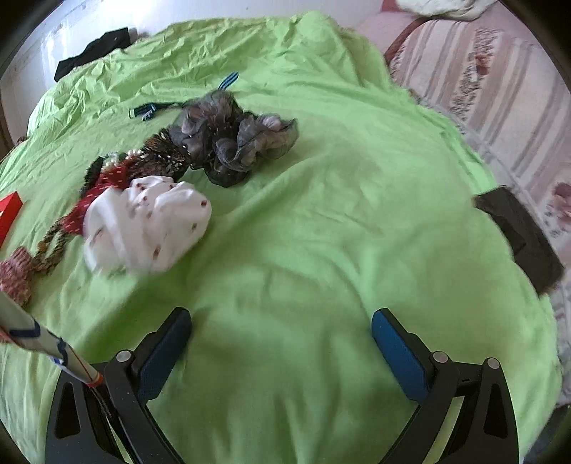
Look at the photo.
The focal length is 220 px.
What's the camera depth reading for pixel (246, 313)? (in centimeters) Number only.

12

Tell me the distance between the camera and pixel (239, 197). (in centimeters) Number only.

18

Which one is deeper in the image, pixel (408, 282) or pixel (301, 187)?

pixel (301, 187)

What is the depth value of pixel (294, 301)? (in centimeters) Number only.

13

Between pixel (361, 89) and pixel (237, 431), what's closest to the camera?

pixel (237, 431)

